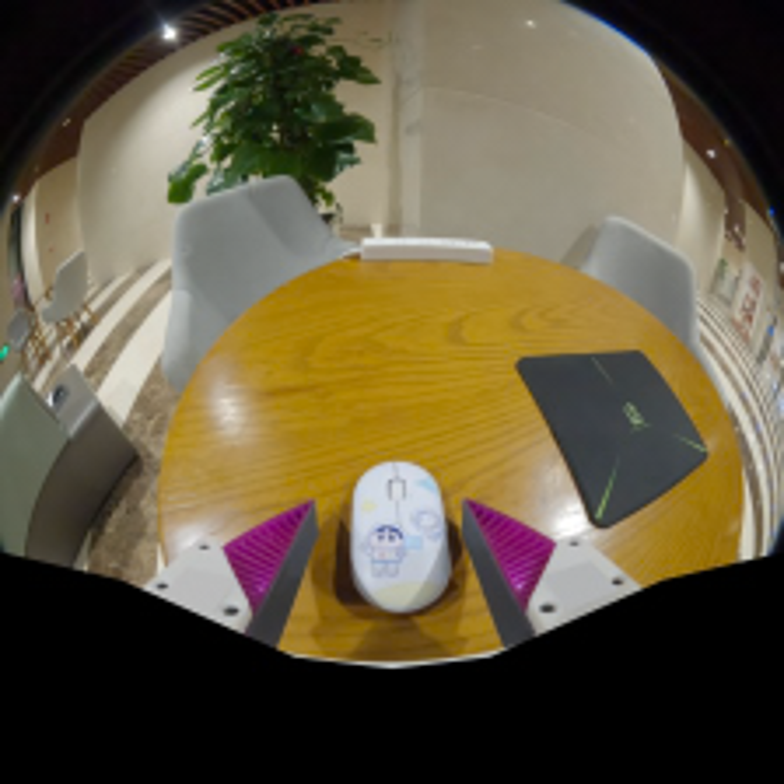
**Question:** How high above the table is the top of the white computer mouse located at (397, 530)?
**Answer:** It reaches 27 millimeters.

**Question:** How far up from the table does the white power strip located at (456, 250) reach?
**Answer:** It's 28 millimeters tall.

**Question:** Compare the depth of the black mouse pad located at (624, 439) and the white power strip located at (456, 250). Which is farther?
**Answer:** The white power strip is further.

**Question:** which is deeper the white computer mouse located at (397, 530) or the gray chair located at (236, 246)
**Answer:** The gray chair is the more distant one.

